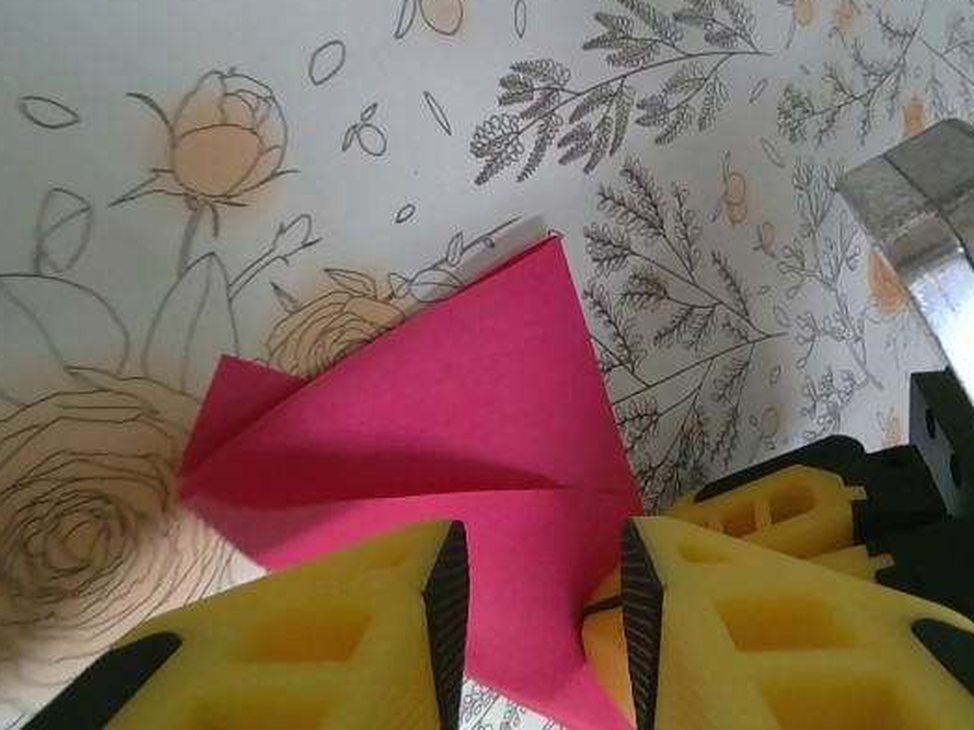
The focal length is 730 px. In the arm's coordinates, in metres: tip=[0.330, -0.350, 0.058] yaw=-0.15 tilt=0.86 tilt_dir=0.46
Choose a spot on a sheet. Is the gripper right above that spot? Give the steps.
Sheet: pixel (266, 88)
Where the gripper would land: (381, 489)
Offset right in the picture ≈ -0.019 m
Offset up in the picture ≈ 0.065 m
Picture right, in the arm's axes = (cos(yaw), sin(yaw)) = (cos(-0.15), sin(-0.15)) = (0.989, -0.149)
Picture up, in the arm's axes = (-sin(yaw), cos(yaw)) = (0.149, 0.989)
Move = offset right · picture right + offset up · picture up = -0.019 · (0.989, -0.149) + 0.065 · (0.149, 0.989) = (-0.009, 0.067) m
Goal = tip + move = (0.330, -0.350) + (-0.009, 0.067) = (0.321, -0.283) m
Length of the move = √((-0.009)² + 0.067²) = 0.068 m
Lined up (within 0.02 m)? 0.068 ≥ 0.02, so no
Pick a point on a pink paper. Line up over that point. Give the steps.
Pink paper: pixel (473, 415)
Where the gripper would land: (381, 489)
Offset right in the picture ≈ 0.020 m
Offset up in the picture ≈ 0.010 m
Picture right, in the arm's axes = (cos(yaw), sin(yaw)) = (cos(-0.15), sin(-0.15)) = (0.989, -0.149)
Picture up, in the arm's axes = (-sin(yaw), cos(yaw)) = (0.149, 0.989)
Move = offset right · picture right + offset up · picture up = 0.020 · (0.989, -0.149) + 0.010 · (0.149, 0.989) = (0.021, 0.007) m
Goal = tip + move = (0.330, -0.350) + (0.021, 0.007) = (0.351, -0.343) m
Length of the move = √(0.021² + 0.007²) = 0.022 m
Lined up to begin with (within 0.02 m)? 0.022 ≥ 0.02, so no
